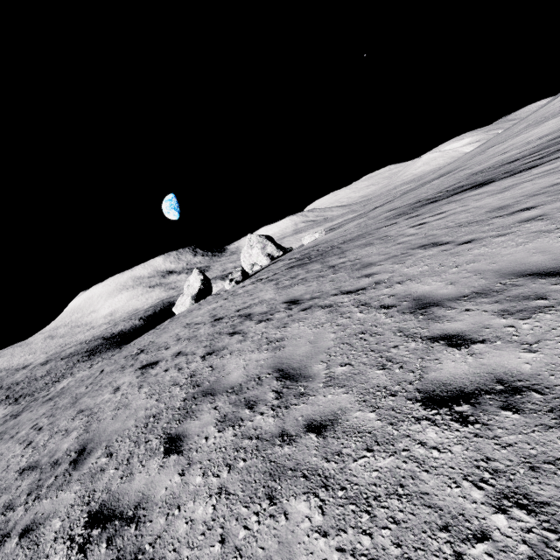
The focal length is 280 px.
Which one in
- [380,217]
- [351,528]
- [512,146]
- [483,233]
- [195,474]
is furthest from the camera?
[512,146]

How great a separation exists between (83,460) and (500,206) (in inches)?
458

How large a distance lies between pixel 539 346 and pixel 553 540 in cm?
188

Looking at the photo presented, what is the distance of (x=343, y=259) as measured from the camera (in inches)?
442

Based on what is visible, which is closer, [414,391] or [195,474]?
[414,391]

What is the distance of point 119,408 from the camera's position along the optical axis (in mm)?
6566

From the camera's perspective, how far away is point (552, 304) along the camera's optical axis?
3.37 meters

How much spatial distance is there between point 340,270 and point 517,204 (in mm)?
5133

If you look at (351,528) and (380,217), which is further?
(380,217)

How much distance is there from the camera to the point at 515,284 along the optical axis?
4.10 meters

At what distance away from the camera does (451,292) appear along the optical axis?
4691mm

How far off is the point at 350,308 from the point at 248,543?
4.32 m

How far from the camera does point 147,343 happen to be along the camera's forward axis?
1527 centimetres

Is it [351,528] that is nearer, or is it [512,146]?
[351,528]

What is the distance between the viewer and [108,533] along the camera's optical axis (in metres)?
3.03

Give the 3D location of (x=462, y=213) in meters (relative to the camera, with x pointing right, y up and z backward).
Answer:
(6.13, 2.22, -9.41)

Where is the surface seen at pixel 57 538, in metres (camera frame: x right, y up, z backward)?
(-2.62, -3.04, -3.30)

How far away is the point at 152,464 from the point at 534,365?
4673mm

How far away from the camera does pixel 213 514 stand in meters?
2.69

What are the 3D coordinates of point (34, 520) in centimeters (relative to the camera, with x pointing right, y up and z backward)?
(-336, -329, -383)

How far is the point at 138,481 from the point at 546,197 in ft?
34.3

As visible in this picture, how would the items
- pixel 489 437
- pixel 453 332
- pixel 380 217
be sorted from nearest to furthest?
pixel 489 437, pixel 453 332, pixel 380 217

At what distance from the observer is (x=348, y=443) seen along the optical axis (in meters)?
2.77
